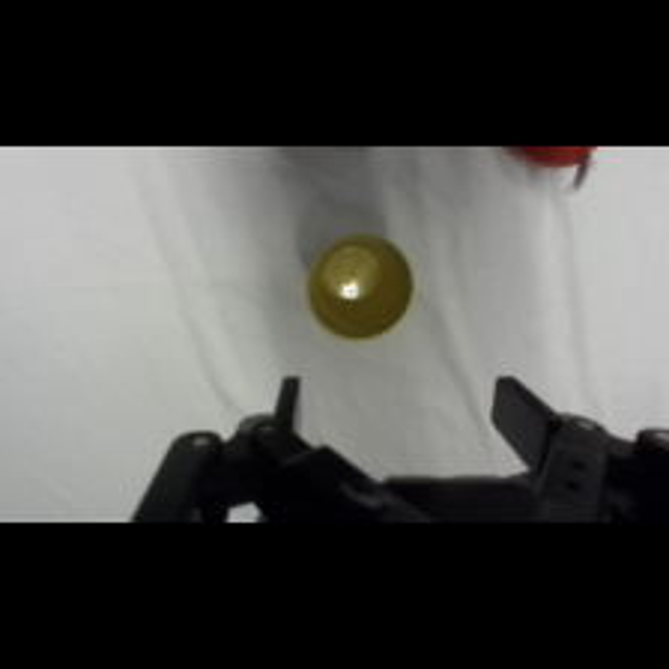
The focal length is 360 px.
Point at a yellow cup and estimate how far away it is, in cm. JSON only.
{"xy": [359, 288], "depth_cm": 33.8}
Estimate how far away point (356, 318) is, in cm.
32.8
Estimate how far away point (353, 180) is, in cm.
31.7
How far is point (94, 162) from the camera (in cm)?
31.2
